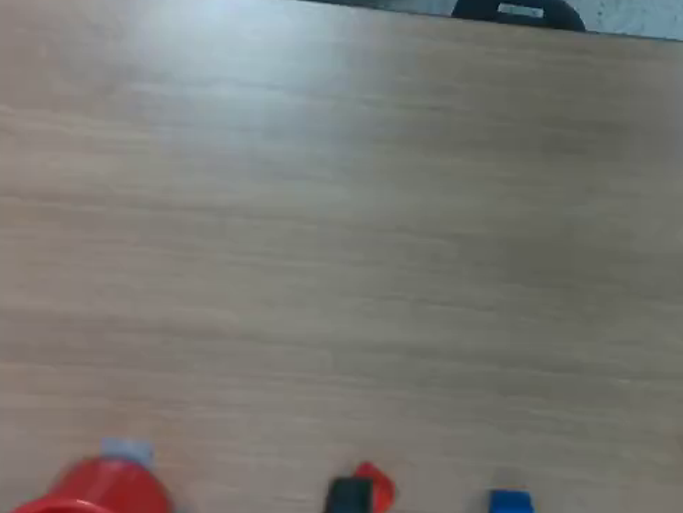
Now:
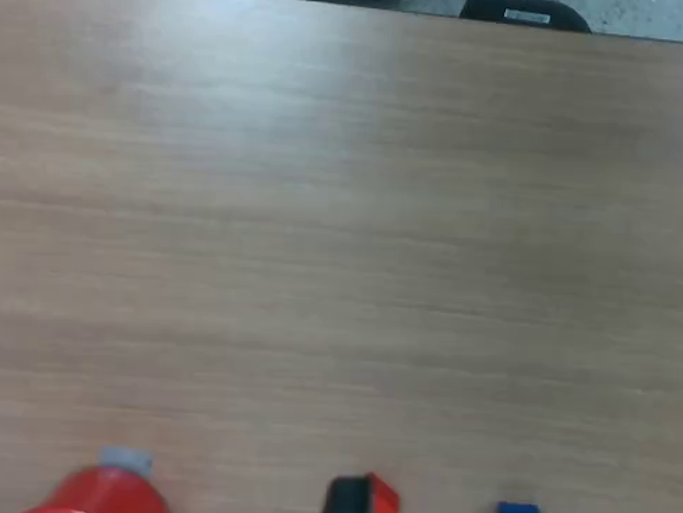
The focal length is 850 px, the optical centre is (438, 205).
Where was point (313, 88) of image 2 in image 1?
[309, 87]
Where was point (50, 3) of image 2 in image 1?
[50, 4]
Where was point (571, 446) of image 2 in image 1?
[563, 436]
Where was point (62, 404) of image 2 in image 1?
[64, 397]
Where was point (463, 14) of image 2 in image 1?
[457, 10]
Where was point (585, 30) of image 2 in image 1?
[581, 28]
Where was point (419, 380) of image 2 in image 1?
[414, 373]
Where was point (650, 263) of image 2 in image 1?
[640, 257]
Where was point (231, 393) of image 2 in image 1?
[230, 385]
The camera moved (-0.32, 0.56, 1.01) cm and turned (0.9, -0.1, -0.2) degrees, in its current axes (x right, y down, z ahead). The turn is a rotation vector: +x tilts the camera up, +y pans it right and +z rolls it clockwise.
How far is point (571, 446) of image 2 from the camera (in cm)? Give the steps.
In image 1: (563, 436)
Lens distortion: small
Corrected for the turn = (563, 436) rotated by (-0.9, 0.1, 0.2) degrees = (564, 451)
Parallax in x = 564 - 571 = -7 px, too small to triangulate
Depth by eye ≈ 55.9 cm
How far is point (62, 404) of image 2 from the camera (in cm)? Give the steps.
In image 1: (64, 397)
Lens distortion: small
Corrected for the turn = (64, 397) rotated by (-0.9, 0.1, 0.2) degrees = (64, 410)
Parallax in y = 410 - 404 = 6 px, too small to triangulate
Depth by eye ≈ 54.2 cm
